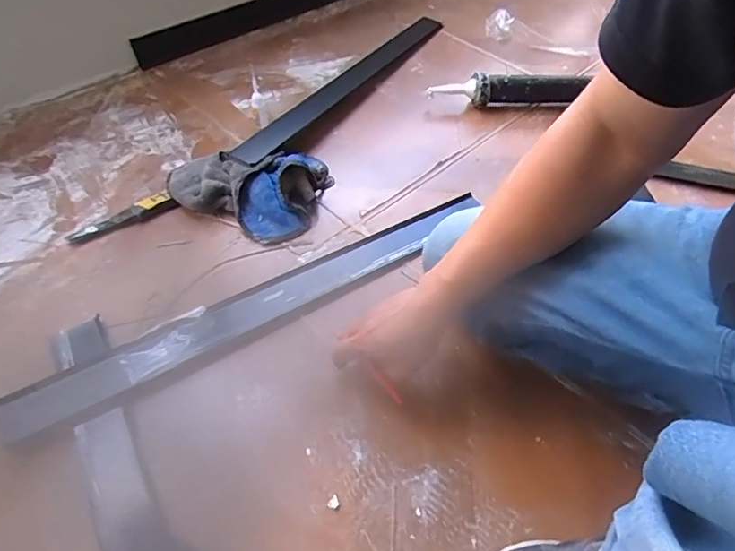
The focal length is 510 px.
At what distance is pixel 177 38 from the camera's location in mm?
1118

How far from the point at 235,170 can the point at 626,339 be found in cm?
62.6

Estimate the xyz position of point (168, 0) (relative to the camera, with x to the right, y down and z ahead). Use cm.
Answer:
(-38.2, -53.6, 102.6)

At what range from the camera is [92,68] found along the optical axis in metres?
1.053

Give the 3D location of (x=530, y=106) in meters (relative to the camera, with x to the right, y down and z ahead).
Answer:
(0.328, -0.341, 0.991)

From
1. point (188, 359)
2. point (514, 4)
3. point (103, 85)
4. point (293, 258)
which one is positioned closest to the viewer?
point (188, 359)

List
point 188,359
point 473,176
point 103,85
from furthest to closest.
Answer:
point 103,85 > point 473,176 > point 188,359

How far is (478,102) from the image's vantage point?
98.8 centimetres

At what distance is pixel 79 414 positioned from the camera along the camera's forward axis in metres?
0.593

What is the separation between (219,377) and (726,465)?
57.3cm

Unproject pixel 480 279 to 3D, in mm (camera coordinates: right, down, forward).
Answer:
(112, 3, 490)

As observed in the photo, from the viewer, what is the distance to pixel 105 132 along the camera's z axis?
938 mm

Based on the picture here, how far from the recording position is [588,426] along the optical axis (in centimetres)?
57.9

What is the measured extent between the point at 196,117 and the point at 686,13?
86.4 cm

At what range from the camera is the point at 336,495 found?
1.780 ft

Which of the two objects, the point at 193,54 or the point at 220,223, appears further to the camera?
the point at 193,54

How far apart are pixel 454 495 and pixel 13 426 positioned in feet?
1.556

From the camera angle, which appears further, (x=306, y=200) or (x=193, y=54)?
(x=193, y=54)

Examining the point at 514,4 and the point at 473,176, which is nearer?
the point at 473,176

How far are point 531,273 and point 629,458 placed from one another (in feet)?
0.809

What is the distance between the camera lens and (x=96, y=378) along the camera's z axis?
615 mm

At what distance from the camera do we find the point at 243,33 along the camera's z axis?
1.202m

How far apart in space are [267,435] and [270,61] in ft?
2.627
